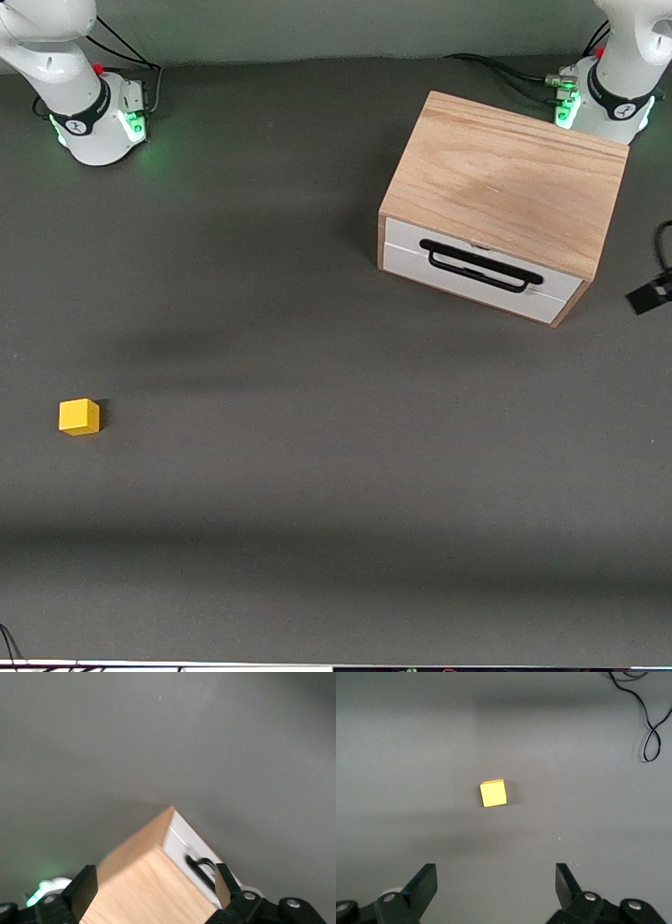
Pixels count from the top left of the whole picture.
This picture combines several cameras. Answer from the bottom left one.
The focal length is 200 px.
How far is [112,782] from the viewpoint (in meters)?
0.525

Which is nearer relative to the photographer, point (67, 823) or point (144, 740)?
point (144, 740)

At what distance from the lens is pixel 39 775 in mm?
546

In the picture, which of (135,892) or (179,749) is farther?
(179,749)

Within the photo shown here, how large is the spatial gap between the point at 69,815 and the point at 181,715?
0.407 meters

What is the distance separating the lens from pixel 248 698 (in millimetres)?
430

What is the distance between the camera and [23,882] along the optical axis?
26.40 inches

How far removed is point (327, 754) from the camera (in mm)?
442

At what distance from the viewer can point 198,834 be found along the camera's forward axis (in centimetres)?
53.5

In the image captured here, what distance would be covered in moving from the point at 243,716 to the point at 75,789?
0.454m

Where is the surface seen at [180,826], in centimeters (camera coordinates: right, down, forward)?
(2.4, 5.9, 45.9)

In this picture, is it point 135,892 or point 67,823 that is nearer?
point 135,892

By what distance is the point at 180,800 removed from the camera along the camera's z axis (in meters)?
0.516

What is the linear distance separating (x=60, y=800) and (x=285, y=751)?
0.582 meters

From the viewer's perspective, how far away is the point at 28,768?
1.785 feet

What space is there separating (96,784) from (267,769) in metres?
0.424

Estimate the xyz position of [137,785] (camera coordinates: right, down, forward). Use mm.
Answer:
(-82, -37, 519)
